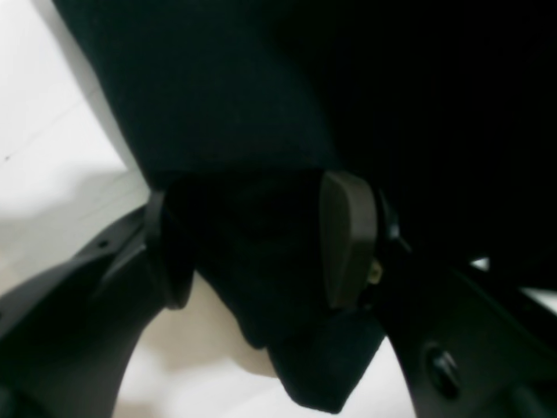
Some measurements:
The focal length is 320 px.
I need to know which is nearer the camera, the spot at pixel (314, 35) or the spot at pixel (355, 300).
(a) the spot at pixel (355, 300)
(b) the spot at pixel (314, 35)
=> (a) the spot at pixel (355, 300)
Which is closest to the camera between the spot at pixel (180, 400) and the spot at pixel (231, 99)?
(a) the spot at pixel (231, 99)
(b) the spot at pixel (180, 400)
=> (a) the spot at pixel (231, 99)
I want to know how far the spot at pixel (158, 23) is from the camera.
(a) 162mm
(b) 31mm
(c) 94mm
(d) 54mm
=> (c) 94mm
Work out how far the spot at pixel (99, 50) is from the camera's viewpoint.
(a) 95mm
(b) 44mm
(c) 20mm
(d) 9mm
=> (a) 95mm
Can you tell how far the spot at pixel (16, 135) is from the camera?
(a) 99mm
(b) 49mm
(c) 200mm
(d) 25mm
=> (a) 99mm
